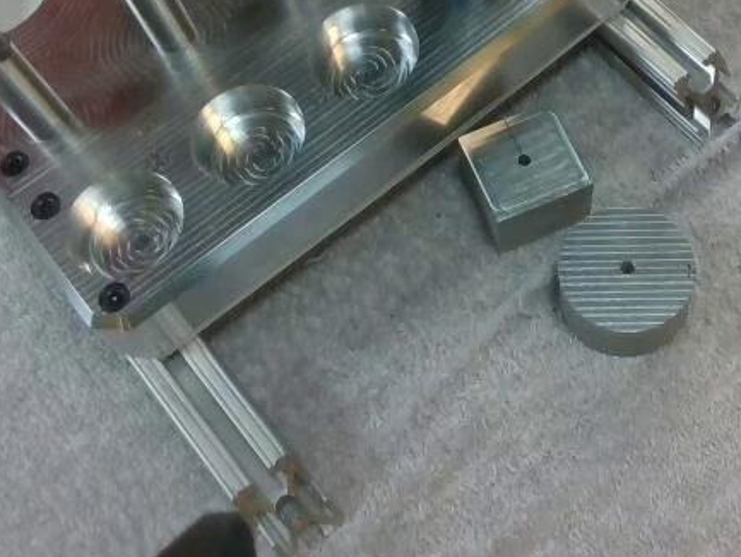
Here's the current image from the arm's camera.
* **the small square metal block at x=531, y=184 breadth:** 4 centimetres.
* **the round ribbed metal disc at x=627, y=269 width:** 5 centimetres.
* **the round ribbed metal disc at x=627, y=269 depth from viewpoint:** 37 centimetres.
